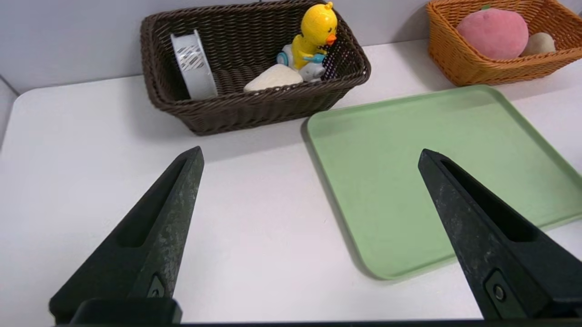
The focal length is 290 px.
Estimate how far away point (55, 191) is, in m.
0.38
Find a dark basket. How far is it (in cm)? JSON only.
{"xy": [245, 31], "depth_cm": 47.7}
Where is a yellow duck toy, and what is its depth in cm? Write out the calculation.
Pixel: (316, 37)
Edges: (301, 30), (332, 44)
Size in pixels = sqrt((332 - 301)^2 + (44 - 30)^2) = 34 px
Real size: about 5.2 cm
Distance from the camera = focal length * real size / size in pixels = 290 * 5.2 / 34 = 44.4 cm
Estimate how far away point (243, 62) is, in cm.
51.6
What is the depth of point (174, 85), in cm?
43.6
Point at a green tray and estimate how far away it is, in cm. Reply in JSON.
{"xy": [461, 121], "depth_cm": 49.3}
